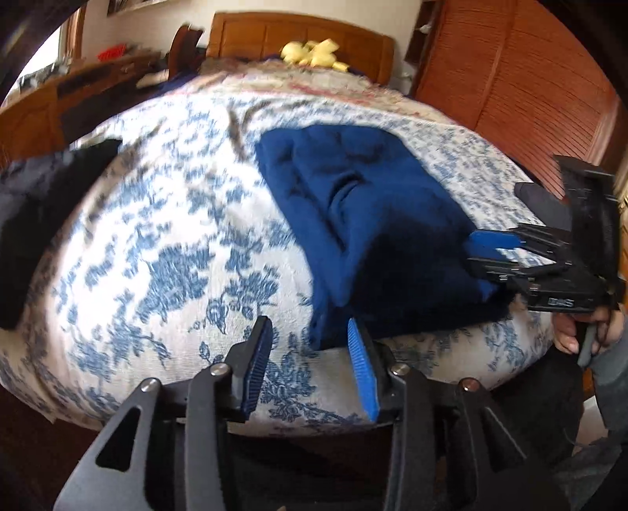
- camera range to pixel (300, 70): 1186 mm
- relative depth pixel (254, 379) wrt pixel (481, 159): -557 mm
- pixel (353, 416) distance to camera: 134 mm
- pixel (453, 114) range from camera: 1097 mm
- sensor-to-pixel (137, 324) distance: 119 mm
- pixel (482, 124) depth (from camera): 900 mm
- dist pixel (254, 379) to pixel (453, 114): 1662 mm
